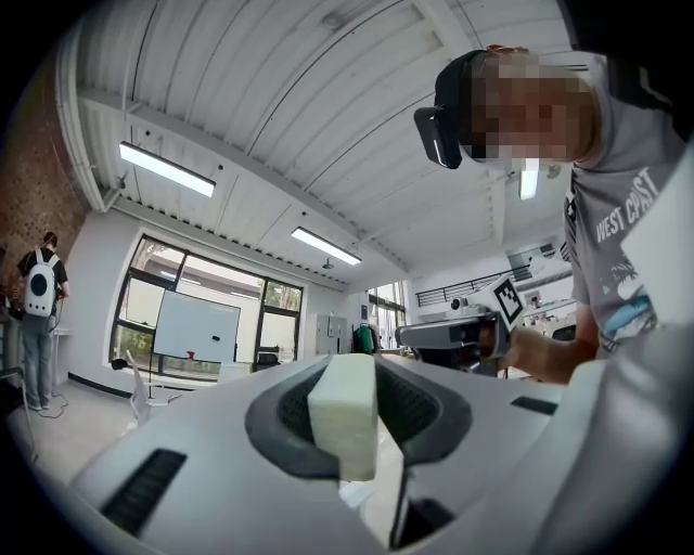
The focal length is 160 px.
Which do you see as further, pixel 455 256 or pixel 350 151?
pixel 455 256

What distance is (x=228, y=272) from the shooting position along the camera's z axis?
294.9 centimetres

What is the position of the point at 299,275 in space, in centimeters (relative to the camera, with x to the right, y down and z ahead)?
(-117.5, -1.2, 373.7)

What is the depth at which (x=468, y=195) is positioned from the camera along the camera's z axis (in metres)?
1.72

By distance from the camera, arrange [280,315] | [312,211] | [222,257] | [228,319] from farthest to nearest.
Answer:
[280,315], [222,257], [228,319], [312,211]

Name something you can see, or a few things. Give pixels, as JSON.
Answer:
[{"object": "pale food block", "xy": [343, 412]}]

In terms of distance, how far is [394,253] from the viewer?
316.5 cm

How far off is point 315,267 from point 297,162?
257.7 centimetres

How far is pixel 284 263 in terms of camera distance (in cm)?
349.3

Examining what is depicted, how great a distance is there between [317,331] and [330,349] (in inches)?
21.04

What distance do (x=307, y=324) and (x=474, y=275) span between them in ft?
25.65

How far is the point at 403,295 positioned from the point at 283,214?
298.89 inches

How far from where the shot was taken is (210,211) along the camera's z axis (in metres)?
1.94

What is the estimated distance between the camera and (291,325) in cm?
363.6

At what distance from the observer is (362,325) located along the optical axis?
4523mm

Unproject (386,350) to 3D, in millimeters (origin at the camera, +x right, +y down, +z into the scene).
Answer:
(945, 1921, 3949)

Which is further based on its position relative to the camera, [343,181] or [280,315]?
[280,315]

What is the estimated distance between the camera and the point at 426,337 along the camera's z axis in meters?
0.18
